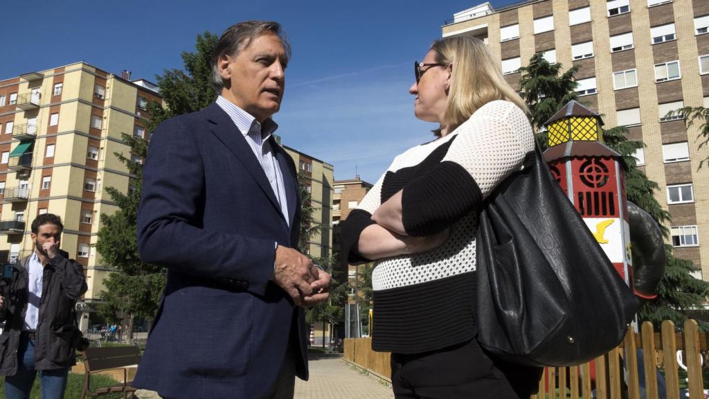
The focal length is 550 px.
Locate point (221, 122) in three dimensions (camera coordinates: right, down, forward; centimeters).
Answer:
(-54, -31, 226)

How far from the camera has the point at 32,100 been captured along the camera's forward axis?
59875 mm

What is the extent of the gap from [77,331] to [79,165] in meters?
58.1

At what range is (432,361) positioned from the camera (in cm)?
184

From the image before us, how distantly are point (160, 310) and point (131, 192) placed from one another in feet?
87.8

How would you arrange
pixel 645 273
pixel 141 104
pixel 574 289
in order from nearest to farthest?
pixel 574 289 < pixel 645 273 < pixel 141 104

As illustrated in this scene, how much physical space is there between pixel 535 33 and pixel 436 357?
48703 mm

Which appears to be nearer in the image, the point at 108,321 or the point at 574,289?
the point at 574,289

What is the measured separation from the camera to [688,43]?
4044cm

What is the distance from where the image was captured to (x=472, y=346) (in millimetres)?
1780

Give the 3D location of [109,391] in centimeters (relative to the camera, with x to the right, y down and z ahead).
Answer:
(-334, 261, 755)

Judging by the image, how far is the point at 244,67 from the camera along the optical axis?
2.46 meters

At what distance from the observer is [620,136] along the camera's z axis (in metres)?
24.3

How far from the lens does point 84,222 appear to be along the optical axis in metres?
57.4

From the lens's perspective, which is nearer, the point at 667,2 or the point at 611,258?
the point at 611,258

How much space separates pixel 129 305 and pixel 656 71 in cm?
3927

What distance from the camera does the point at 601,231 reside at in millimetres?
6535

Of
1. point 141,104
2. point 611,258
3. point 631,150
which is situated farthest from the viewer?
point 141,104

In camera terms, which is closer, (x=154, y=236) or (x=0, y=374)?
(x=154, y=236)

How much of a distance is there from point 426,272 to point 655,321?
24.6 meters

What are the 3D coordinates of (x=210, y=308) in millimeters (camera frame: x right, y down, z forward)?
(-494, 375, 1907)

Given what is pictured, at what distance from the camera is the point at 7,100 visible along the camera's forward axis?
62.3 m

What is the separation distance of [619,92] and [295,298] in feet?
151
